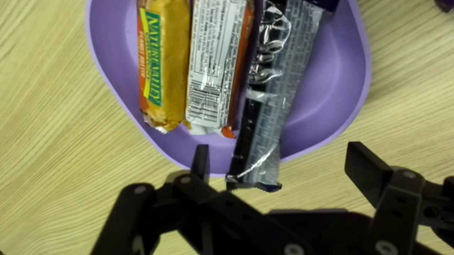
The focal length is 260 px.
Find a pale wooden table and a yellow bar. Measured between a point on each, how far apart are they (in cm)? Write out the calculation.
Pale wooden table: pixel (53, 106), depth: about 28.4 cm
Yellow bar: pixel (166, 63), depth: about 18.8 cm
Difference across the image: about 14.8 cm
Depth difference = 28.4 - 18.8 = 9.6 cm
Straight-line distance = sqrt(difference across the image^2 + depth difference^2) = sqrt(14.8^2 + 9.6^2) = 17.6 cm
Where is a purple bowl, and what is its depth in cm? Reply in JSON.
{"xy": [326, 88], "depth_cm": 20.2}
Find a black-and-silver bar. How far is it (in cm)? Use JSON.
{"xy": [271, 102], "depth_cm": 18.2}
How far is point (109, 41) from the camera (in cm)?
20.6
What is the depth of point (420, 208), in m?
0.092
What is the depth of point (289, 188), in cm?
25.6
